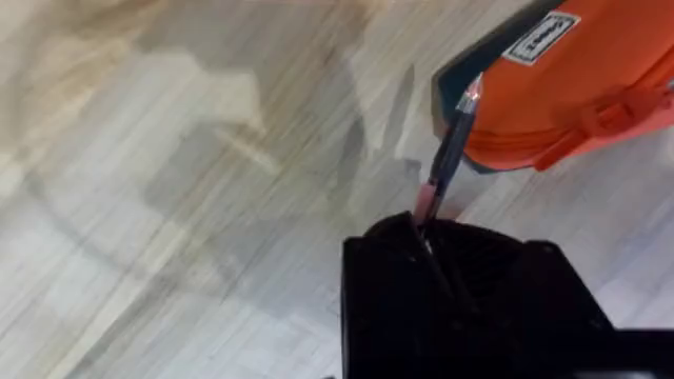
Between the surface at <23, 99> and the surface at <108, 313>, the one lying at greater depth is the surface at <108, 313>.
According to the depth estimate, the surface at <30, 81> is 0.21 m from the camera.
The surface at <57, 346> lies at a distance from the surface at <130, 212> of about 0.11 m.
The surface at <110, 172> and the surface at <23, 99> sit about 0.06 m from each other.
